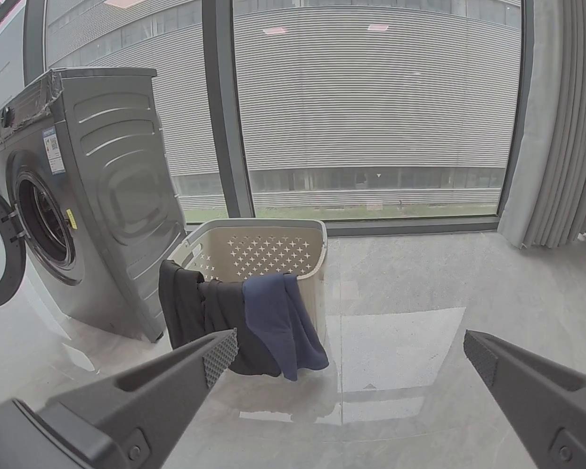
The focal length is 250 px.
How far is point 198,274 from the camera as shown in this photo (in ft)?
1.763

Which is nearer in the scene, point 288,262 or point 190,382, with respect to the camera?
point 190,382

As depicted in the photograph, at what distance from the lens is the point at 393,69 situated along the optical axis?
2.899ft

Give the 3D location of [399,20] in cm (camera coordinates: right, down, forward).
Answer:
(42.5, -94.0, 75.9)

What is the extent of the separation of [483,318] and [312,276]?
661 mm

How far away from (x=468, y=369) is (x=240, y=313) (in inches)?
24.84

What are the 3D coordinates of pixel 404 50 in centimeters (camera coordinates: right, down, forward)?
(46.6, -81.9, 82.8)

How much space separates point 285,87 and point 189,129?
0.534 metres

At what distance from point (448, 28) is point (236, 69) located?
100.8 cm

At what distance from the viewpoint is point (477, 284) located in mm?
796

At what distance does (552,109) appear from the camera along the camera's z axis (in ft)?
1.799

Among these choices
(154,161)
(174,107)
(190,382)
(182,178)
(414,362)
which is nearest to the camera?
(190,382)

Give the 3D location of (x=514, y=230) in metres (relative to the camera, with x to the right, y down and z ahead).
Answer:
(1.069, 0.006, 0.891)

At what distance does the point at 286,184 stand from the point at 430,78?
0.884 meters

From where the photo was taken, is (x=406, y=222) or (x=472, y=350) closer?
(x=472, y=350)

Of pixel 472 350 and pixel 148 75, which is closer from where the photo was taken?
pixel 472 350

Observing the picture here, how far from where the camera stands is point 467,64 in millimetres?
788

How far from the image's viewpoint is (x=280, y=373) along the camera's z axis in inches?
24.97

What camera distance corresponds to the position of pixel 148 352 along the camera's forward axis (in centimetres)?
75.9

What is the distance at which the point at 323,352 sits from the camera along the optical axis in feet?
1.921

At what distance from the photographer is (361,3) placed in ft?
2.471

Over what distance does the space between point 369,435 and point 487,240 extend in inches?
43.10

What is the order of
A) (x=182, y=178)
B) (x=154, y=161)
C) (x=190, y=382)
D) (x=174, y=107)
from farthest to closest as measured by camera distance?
1. (x=182, y=178)
2. (x=174, y=107)
3. (x=154, y=161)
4. (x=190, y=382)
